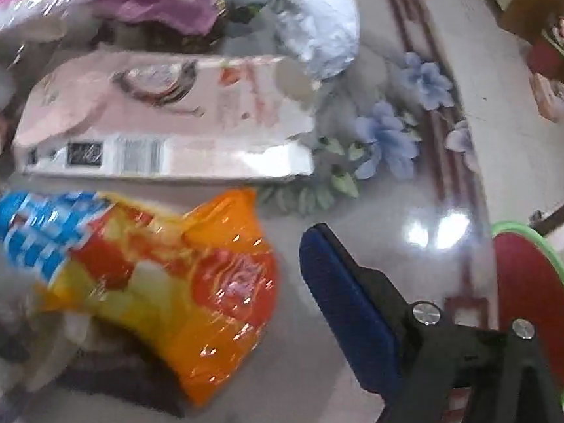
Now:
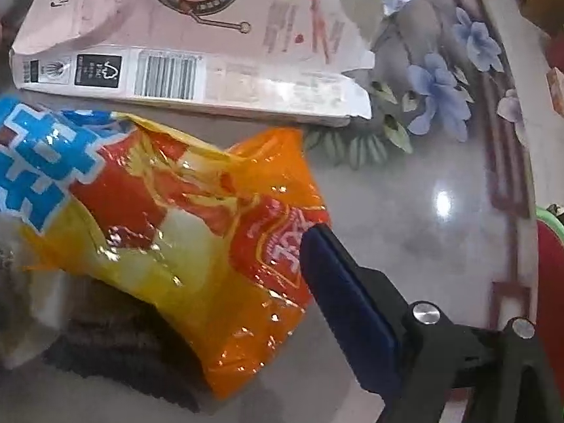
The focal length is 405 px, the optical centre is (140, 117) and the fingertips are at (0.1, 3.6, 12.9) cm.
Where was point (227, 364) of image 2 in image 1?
[198, 376]
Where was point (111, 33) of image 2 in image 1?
[92, 124]
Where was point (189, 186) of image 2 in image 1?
[156, 244]
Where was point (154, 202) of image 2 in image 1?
[129, 258]
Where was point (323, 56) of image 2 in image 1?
[266, 128]
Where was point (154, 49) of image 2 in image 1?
[128, 134]
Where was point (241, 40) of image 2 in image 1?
[197, 122]
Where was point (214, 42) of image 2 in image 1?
[175, 125]
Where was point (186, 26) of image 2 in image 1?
[152, 114]
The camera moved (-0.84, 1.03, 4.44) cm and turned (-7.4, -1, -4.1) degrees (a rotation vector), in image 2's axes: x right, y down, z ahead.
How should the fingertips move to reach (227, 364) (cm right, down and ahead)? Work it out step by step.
Match in image 1: (198, 376)
Lens distortion: too large to triangulate
Estimated depth: about 10.9 cm
Right of the camera: about 2.8 cm
Down from the camera: about 7.8 cm
From the fingertips = (right, down, depth) - fingertips = (2.8, 7.8, 10.9) - (0.1, 3.6, 12.9) = (2.7, 4.2, -2.0) cm
Between the fingers? no
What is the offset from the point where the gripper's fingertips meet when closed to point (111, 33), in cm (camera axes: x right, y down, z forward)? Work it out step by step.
Match in image 1: (92, 124)
Lens distortion: small
Without the rotation = (92, 124) rotated by (7.4, 1, 4.1) degrees = (100, 68)
Parallax in y = 68 - 33 = 35 px
Pixels from centre = 68 - 117 = -49 px
Depth = (focal length * move down - pixels from centre * move ahead) / parallax = (405 * 1.03 - (-49) * 4.44) / 35 = (417.15 - (-217.56)) / 35 = 634.71 / 35 = 18.1 cm
Right of the camera = (x - centre x) * depth / focal length = (111 - 140) * 18.1 / 405 = -1.3 cm
Down from the camera = (y - centre y) * depth / focal length = (33 - 117) * 18.1 / 405 = -3.8 cm
From the fingertips = (right, down, depth) - fingertips = (-1.3, -3.8, 18.1) - (0.1, 3.6, 12.9) = (-1.4, -7.4, 5.2) cm
Between the fingers? no
